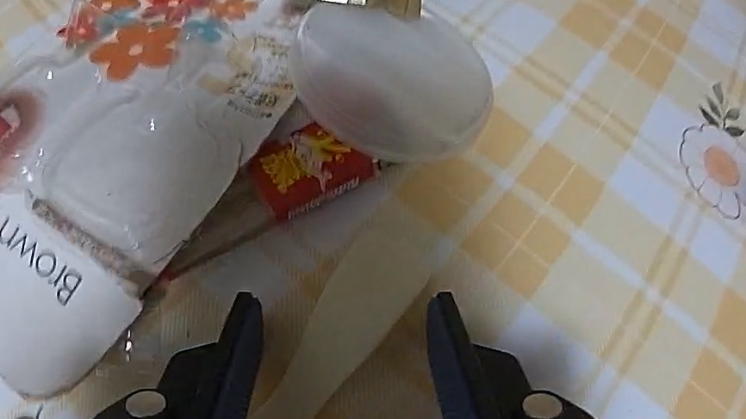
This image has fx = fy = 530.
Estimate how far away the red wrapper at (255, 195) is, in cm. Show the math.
Actual size ≈ 1.8 cm
Opposite edges: (242, 168), (271, 227)
Size in the image = √((271 − 242)² + (227 − 168)²) = 66 px
Depth = focal length × actual size ÷ size in the image = 530 × 1.8 ÷ 66 = 14.5 cm
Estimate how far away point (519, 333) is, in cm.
13.0
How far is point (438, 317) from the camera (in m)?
0.11
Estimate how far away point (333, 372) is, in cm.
12.4
